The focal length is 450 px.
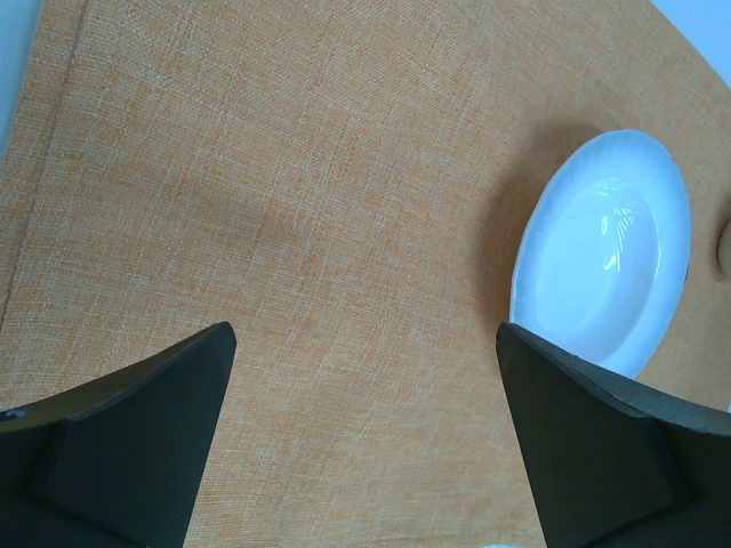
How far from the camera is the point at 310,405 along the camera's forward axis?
0.843ft

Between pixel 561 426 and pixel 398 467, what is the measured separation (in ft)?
0.729

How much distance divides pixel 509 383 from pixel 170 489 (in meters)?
0.097

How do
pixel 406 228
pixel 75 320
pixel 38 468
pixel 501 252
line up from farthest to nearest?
pixel 501 252, pixel 406 228, pixel 75 320, pixel 38 468

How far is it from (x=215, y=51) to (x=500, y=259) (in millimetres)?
212

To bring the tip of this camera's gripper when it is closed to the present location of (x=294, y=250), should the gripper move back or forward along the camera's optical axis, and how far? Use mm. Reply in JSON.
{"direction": "forward", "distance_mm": 84}

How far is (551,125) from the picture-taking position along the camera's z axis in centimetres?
30.7

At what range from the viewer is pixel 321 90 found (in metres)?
0.225

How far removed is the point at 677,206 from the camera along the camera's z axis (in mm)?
349

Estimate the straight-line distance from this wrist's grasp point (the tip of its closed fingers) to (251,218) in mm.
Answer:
102

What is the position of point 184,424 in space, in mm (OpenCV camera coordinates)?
(-46, 36, 111)

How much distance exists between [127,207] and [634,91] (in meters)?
0.366

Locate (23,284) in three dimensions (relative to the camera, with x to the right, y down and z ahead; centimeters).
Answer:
(-13.9, 0.1, 17.9)

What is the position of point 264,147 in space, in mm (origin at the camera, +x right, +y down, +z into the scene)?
(-50, -65, 217)

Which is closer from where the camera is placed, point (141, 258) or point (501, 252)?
point (141, 258)

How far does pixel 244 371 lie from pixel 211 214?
0.083m

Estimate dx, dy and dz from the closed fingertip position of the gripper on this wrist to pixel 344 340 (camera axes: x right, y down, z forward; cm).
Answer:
(-1.2, 1.7, 11.0)

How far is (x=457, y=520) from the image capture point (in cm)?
34.1

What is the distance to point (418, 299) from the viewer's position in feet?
0.915

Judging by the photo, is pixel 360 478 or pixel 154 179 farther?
pixel 360 478

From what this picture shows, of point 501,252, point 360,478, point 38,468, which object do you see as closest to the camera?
point 38,468

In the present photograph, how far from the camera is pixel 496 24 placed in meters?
0.268

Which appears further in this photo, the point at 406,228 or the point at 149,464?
the point at 406,228

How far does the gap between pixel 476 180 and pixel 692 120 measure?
0.854 feet

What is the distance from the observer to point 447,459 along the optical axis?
324 mm

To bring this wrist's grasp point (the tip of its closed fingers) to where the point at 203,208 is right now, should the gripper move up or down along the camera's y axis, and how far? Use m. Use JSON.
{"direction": "up", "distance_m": 0.051}

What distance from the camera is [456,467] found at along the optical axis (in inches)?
13.04
